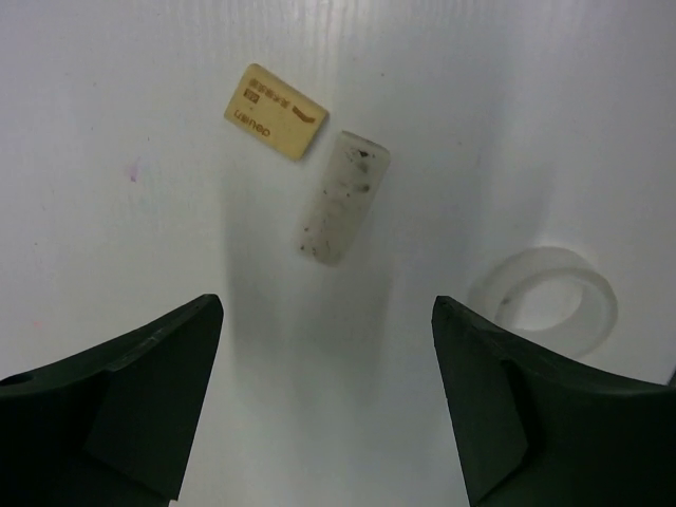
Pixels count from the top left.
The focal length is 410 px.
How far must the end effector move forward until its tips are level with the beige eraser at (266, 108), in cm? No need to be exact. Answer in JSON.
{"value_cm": 5}
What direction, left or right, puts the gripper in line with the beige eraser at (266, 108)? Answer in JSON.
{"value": "left"}
